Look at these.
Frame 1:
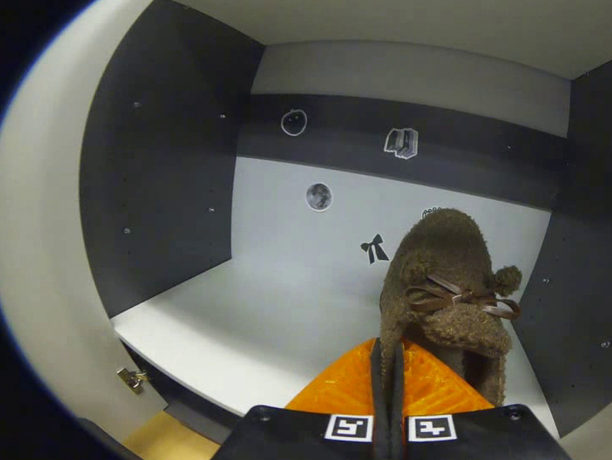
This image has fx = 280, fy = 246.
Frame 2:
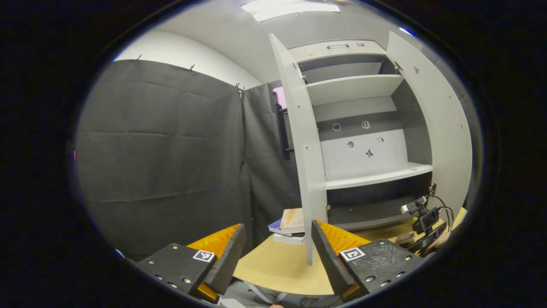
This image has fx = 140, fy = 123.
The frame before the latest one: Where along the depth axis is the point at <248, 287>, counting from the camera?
It's 16.6 inches away.
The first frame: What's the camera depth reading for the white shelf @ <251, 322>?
I'd say 13.1 inches.
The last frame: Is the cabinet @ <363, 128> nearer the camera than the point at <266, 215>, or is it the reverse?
Should be the cabinet @ <363, 128>.
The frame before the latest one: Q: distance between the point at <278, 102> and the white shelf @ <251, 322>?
Roughly 14.1 inches.
